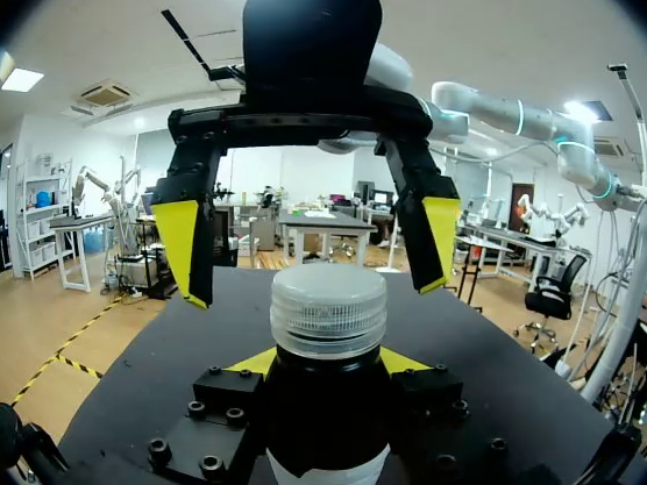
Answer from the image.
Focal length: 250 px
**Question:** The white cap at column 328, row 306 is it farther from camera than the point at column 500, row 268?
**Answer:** No.

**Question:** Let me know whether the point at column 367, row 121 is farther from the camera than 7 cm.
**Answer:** Yes.

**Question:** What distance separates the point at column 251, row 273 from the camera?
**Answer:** 65.2 cm.

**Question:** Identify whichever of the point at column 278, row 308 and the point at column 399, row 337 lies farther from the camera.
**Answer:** The point at column 399, row 337.

